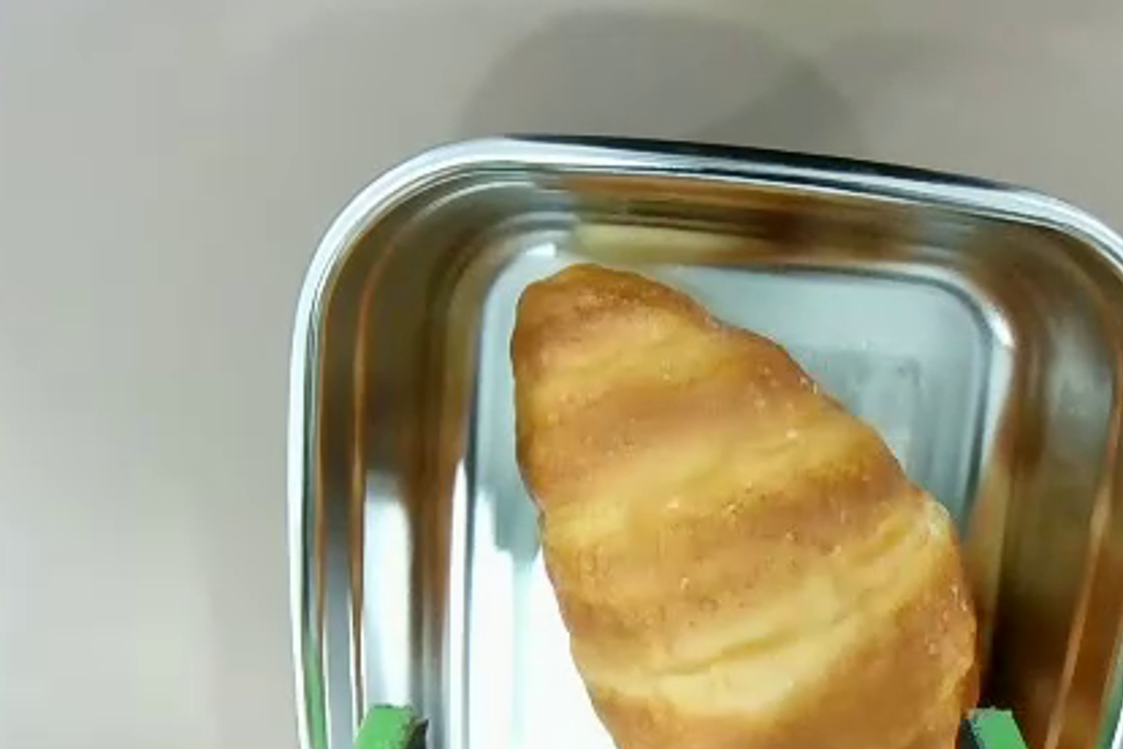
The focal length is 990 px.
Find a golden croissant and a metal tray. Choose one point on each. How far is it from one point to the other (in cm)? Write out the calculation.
Golden croissant: pixel (744, 592), depth ≈ 14.1 cm
Metal tray: pixel (375, 443), depth ≈ 15.3 cm
Gap in the image plane ≈ 6.2 cm
Depth gap = 15.3 − 14.1 = 1.2 cm
Straight-line distance = √(gap in the image plane² + depth gap²) = √(6.2² + 1.2²) = 6.3 cm
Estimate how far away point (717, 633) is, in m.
0.141
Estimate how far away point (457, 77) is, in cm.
17.2
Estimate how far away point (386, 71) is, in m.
0.171
